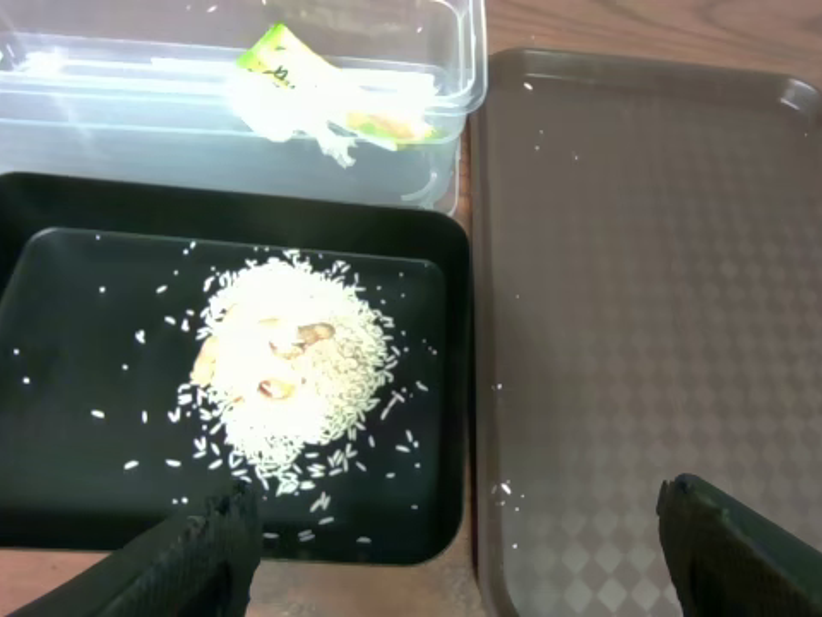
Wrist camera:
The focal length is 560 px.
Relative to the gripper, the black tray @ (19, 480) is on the left.
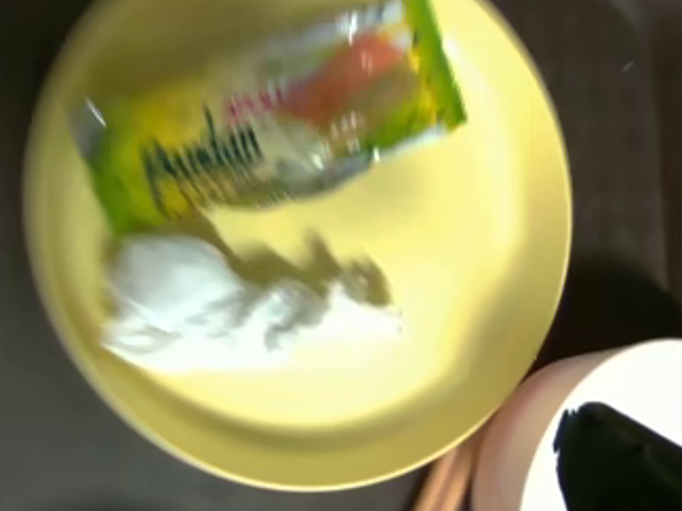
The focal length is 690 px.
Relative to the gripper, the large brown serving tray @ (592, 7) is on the right.
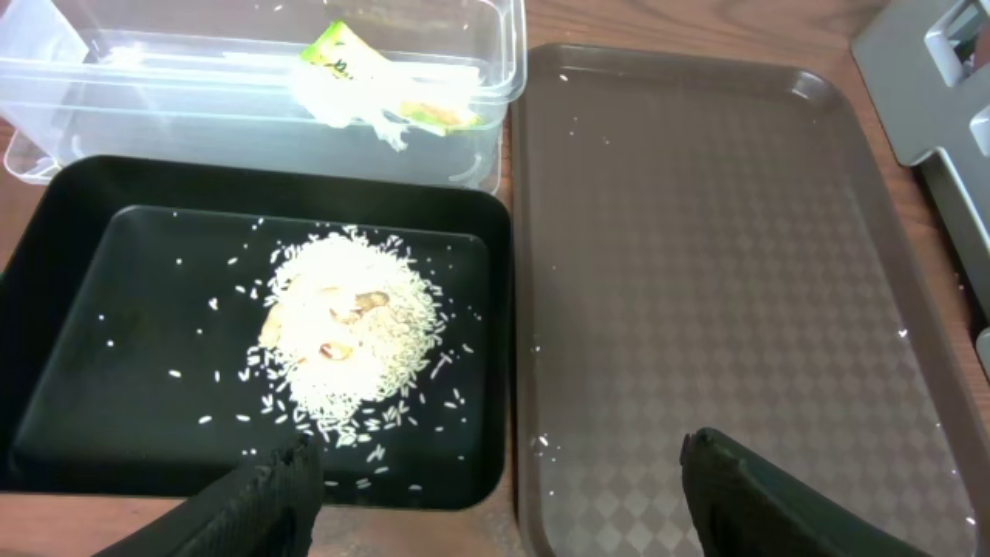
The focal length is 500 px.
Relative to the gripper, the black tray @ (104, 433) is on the left.
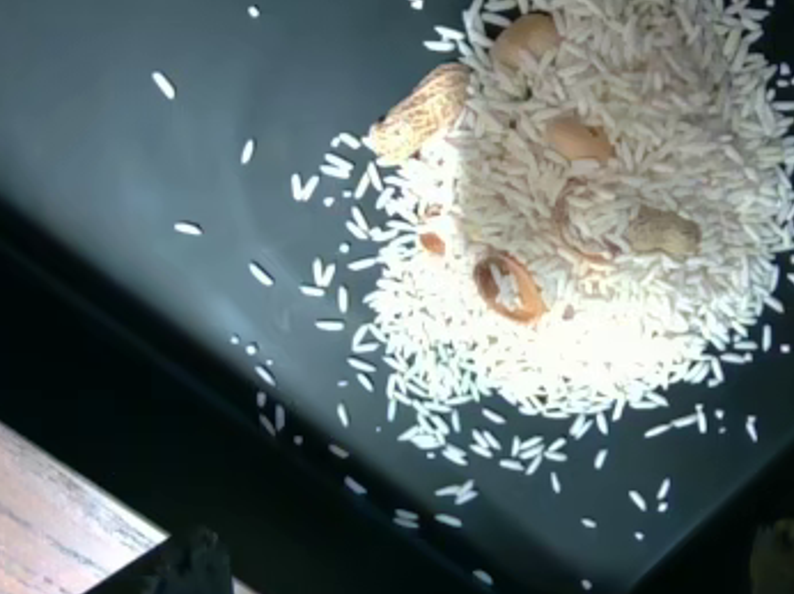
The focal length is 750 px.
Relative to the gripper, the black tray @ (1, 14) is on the left.
